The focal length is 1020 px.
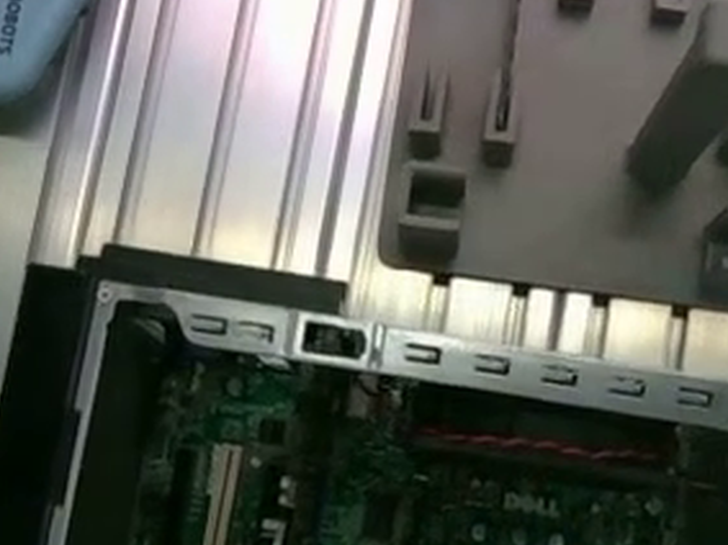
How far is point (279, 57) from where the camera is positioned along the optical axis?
0.54 m

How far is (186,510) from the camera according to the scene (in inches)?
18.42

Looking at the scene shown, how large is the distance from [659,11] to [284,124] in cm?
19.6

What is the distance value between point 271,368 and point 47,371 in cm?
15.9

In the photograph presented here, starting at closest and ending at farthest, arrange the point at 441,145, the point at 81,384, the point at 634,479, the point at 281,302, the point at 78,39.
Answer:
the point at 81,384 < the point at 281,302 < the point at 634,479 < the point at 441,145 < the point at 78,39

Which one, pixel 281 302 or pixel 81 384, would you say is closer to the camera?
pixel 81 384

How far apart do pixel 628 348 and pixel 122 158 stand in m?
0.27

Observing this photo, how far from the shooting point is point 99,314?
0.34 m

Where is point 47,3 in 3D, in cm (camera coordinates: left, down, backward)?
(14.7, -12.4, -51.0)

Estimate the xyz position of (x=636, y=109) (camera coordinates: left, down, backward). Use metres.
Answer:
(-0.137, -0.081, -0.515)

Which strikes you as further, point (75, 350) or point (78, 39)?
point (78, 39)

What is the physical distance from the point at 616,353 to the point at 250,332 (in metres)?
0.23

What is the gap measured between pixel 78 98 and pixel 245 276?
221 mm

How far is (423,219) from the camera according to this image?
47.0cm

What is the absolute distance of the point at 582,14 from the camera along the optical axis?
0.53 meters

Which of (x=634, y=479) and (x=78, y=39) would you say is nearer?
(x=634, y=479)

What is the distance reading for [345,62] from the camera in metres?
0.54

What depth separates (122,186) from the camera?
53.0 cm

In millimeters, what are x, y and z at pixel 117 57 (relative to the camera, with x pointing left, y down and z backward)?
(124, -107, -546)

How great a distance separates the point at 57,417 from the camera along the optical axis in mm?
328

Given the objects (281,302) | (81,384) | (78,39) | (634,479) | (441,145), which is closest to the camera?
(81,384)

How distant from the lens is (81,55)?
54.7 centimetres

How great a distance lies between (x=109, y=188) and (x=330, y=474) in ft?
0.60
